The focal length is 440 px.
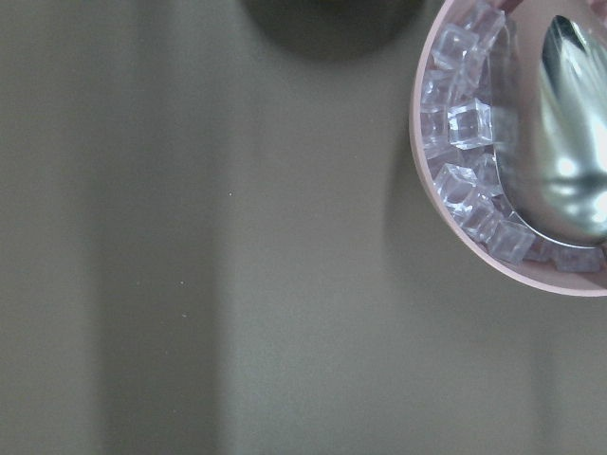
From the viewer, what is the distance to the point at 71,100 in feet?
1.034

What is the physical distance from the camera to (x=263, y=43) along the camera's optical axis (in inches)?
12.45

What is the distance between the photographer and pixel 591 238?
0.240m

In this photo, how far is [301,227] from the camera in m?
0.327

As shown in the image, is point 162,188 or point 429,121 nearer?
point 429,121

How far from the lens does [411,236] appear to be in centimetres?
33.0

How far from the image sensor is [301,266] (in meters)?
0.330

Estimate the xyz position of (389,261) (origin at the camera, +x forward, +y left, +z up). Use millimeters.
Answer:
(331, -64, -27)

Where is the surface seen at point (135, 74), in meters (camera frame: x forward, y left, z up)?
(0.315, 0.122, 0.109)

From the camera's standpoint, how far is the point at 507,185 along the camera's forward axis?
0.260m

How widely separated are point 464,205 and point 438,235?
0.070 metres

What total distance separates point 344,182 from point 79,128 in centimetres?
19.7

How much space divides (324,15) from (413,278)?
0.669 ft

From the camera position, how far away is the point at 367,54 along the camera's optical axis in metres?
0.319

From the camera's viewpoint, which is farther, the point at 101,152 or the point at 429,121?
the point at 101,152

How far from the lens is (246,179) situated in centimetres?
32.4

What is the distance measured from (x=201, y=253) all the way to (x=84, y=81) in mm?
149

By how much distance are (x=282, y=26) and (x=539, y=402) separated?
13.71 inches

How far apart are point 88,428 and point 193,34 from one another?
0.306 metres

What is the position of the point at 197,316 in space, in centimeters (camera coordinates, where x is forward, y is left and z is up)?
(33.0, 8.1, -6.8)
